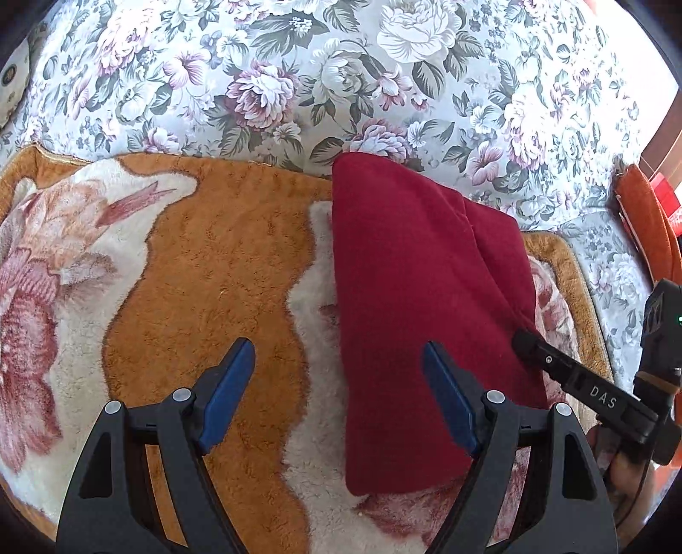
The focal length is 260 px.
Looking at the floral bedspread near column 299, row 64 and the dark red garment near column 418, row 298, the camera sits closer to the dark red garment.
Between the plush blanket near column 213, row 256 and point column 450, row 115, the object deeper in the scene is point column 450, row 115.
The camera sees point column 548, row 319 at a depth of 26.9 centimeters.
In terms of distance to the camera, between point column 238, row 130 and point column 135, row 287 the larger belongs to point column 238, row 130.
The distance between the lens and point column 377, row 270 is 16.3 centimeters.
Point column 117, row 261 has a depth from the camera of 16.9 centimeters.
